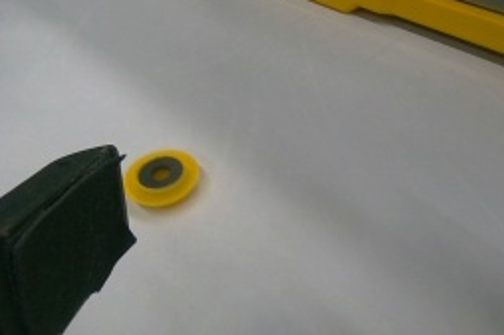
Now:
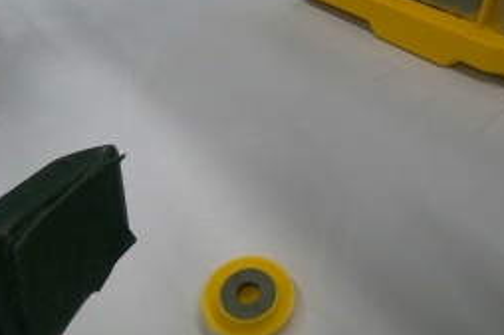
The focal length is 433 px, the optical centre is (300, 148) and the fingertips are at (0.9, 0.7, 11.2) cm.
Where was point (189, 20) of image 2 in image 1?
out of view
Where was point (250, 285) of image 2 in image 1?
[163, 168]
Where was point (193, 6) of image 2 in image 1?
out of view
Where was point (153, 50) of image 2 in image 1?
[87, 10]
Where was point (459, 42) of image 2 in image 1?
out of view
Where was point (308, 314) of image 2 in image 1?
[211, 188]
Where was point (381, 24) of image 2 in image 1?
out of view
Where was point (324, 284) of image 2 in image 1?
[226, 168]
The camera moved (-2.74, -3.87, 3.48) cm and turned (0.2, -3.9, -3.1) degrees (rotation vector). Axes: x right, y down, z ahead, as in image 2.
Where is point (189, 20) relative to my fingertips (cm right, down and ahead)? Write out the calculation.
Same point in image 1: out of view, so can't triangulate
Depth ≈ 28.9 cm
Right of the camera = (x - centre x) × depth / focal length = (189 - 300) × 28.9 / 433 = -7.4 cm
Down from the camera = (y - centre y) × depth / focal length = (20 - 148) × 28.9 / 433 = -8.5 cm
Offset = (right, down, depth) - fingertips = (-7.4, -8.5, 28.9) - (0.9, 0.7, 11.2) = (-8.3, -9.2, 17.7) cm
Is that point where the fingertips would close? no
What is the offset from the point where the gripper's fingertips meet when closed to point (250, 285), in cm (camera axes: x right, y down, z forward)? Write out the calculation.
Same point in image 1: (163, 168)
Lens distortion: small
Corrected for the turn = (163, 168) rotated by (-0.2, 3.9, 3.1) degrees = (194, 163)
Disparity in y = 163 - 285 = -122 px
Pixels from centre = 163 - 148 = 15 px
Depth = (focal length × move down - pixels from centre × move ahead) / disparity = (433 × (-3.87) - 15 × 3.48) / (-122) = (-1675.71 - 52.2) / (-122) = -1727.91 / (-122) = 14.2 cm
Right of the camera = (x - centre x) × depth / focal length = (250 - 300) × 14.2 / 433 = -1.6 cm
Down from the camera = (y - centre y) × depth / focal length = (285 - 148) × 14.2 / 433 = 4.5 cm
Offset = (right, down, depth) - fingertips = (-1.6, 4.5, 14.2) - (0.9, 0.7, 11.2) = (-2.5, 3.8, 3.0) cm
Is that point where the fingertips would close? no
